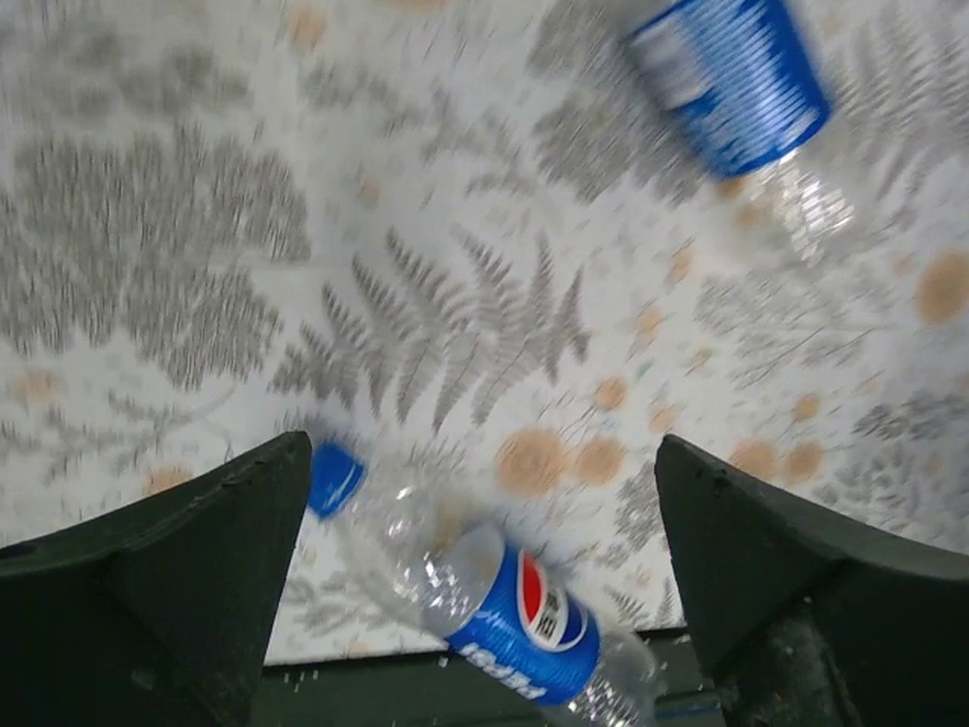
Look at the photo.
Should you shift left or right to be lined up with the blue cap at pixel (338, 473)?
Left

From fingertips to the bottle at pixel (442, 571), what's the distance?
16.6 cm

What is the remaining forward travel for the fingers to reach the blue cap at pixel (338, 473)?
4.7 cm

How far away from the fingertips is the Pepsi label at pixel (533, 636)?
16.7 cm

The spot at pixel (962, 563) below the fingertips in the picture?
Yes

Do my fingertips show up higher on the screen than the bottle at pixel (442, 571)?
Yes

